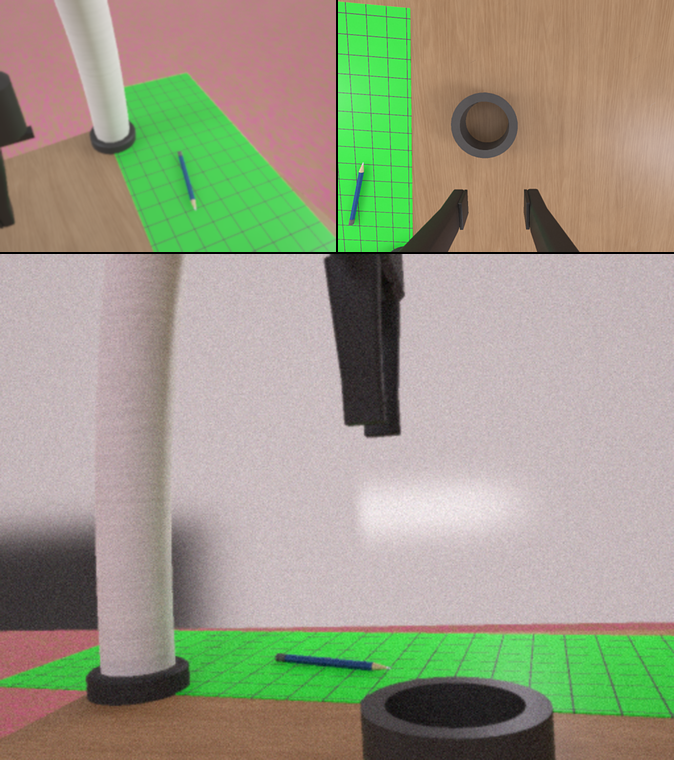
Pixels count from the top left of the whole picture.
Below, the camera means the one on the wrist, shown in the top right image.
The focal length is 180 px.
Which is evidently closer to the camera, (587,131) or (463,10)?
(463,10)

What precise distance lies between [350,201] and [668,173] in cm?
61.4

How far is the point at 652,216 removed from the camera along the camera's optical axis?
364mm

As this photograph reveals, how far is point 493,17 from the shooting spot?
29.5cm

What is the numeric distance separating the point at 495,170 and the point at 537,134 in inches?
4.13

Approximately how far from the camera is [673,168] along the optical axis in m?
0.35

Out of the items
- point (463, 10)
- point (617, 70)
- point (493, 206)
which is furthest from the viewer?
point (493, 206)

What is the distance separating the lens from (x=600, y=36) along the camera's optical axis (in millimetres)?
305

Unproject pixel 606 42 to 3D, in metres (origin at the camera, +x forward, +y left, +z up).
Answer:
(0.306, -0.173, 0.143)

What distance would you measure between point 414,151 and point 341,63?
18.8cm

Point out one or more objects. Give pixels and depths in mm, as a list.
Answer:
- pencil [356,196]: 331 mm

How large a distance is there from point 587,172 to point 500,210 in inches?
7.34

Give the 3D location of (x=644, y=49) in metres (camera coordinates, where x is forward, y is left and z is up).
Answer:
(0.310, -0.240, 0.132)

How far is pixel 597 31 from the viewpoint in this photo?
303mm

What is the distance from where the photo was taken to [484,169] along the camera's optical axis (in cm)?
33.8

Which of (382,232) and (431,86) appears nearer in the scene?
(431,86)

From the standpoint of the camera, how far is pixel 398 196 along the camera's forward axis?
0.34 m

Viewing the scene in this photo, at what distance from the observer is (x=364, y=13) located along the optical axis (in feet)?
0.95
